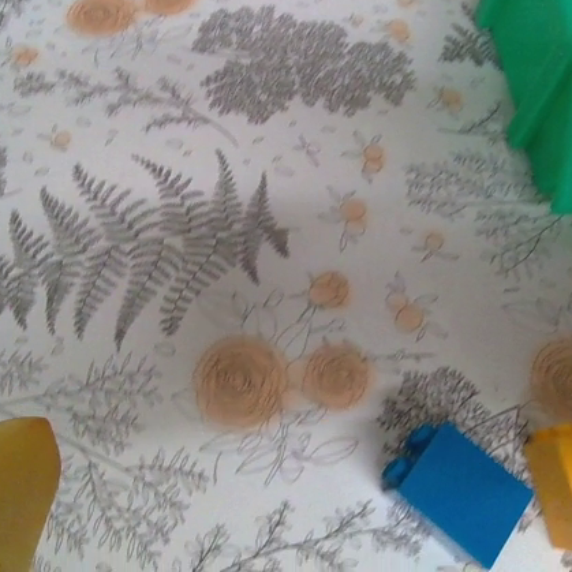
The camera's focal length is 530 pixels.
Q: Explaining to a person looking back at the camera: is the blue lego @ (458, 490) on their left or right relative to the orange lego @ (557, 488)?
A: right
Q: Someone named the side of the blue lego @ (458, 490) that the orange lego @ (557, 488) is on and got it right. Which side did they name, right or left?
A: right
